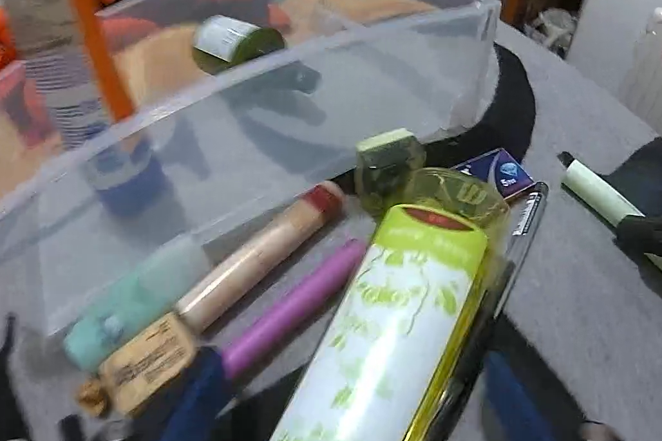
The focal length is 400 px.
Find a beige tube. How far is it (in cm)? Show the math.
Location: (253, 264)
Opposite edges: (248, 239), (274, 269)
Span in the image = √((274 − 248)² + (269 − 239)²) = 40 px
True span ≈ 1.5 cm
Depth = focal length × true span ÷ span in the image = 400 × 1.5 ÷ 40 = 15.0 cm
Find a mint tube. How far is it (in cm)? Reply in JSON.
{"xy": [131, 296], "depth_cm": 13.4}
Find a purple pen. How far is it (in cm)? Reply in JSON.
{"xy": [292, 312], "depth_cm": 14.2}
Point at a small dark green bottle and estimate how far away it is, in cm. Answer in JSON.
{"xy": [237, 42], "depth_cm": 19.3}
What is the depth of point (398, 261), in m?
0.12
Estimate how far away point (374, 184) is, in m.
0.16
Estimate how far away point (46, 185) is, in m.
0.09
